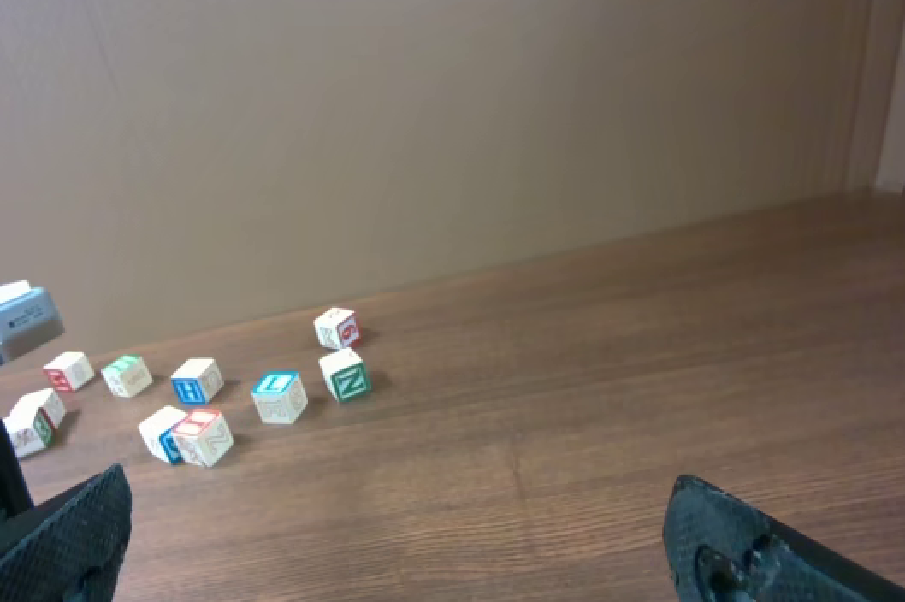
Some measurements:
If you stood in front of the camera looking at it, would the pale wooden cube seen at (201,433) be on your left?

No.

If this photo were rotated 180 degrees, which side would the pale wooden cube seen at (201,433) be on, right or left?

Right.

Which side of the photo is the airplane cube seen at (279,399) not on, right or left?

Right.

